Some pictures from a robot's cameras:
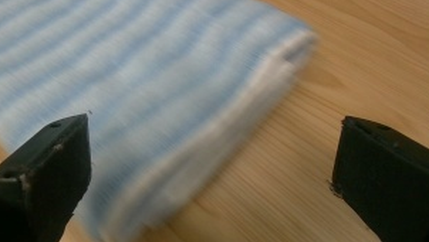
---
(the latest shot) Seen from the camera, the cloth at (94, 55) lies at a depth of 0.167 m.
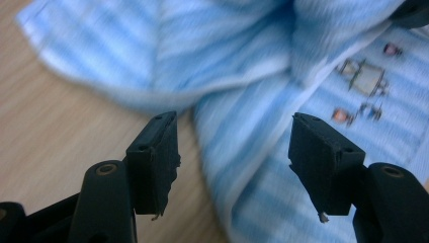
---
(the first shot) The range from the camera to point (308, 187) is 0.141 m.
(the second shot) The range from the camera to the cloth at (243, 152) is 0.128 m.
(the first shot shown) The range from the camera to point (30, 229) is 0.062 m.
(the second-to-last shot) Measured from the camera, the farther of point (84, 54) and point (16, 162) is point (84, 54).
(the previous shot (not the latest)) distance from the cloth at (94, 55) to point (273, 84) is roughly 0.099 m
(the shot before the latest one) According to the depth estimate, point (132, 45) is 0.170 m from the camera.
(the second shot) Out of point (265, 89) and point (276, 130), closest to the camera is point (276, 130).
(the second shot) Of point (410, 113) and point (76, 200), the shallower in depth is point (76, 200).
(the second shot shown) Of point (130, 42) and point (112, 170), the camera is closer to point (112, 170).
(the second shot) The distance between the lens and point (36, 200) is 0.132 m.
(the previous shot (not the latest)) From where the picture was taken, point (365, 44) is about 0.184 m away.
